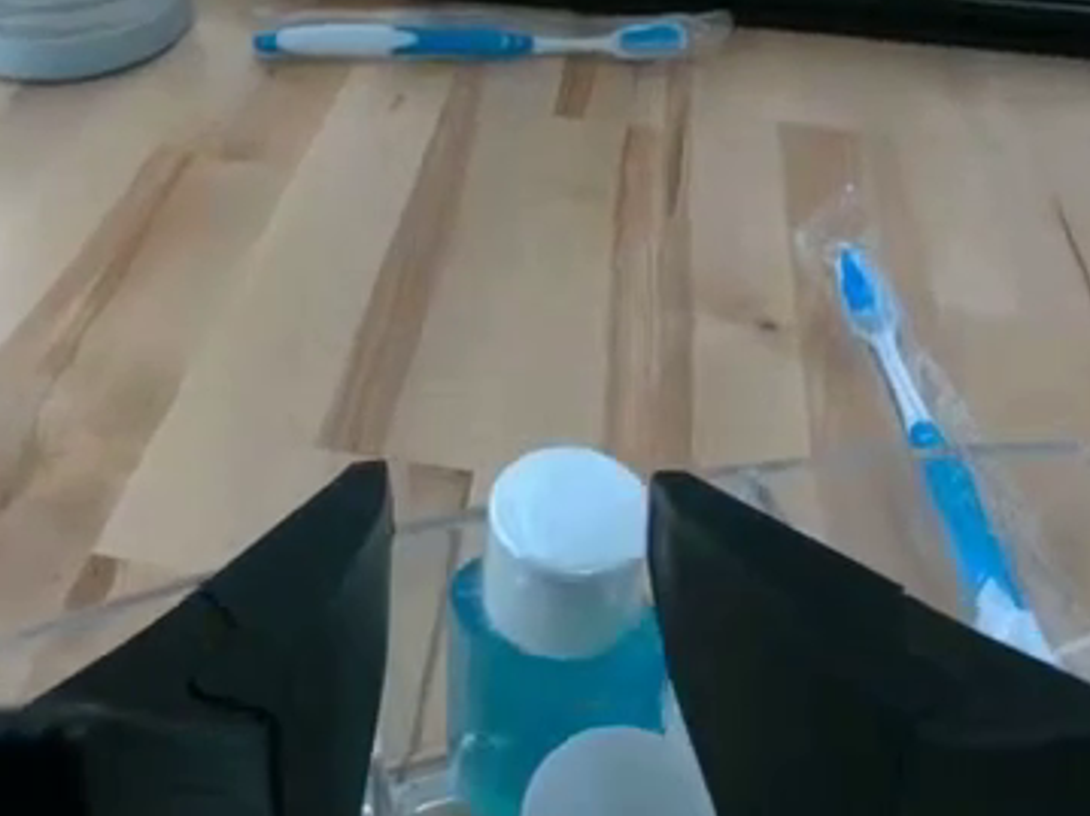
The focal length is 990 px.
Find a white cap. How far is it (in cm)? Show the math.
Position in the image: (566, 495)
Edges: (564, 447), (564, 656)
Span in the image = 656 − 447 = 209 px
True span ≈ 2.8 cm
Depth = focal length × true span ÷ span in the image = 990 × 2.8 ÷ 209 = 13.3 cm
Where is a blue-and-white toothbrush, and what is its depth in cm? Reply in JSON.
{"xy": [951, 483], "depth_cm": 25.1}
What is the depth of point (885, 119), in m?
0.39
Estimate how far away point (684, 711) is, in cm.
9.4
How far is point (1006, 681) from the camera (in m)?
0.06
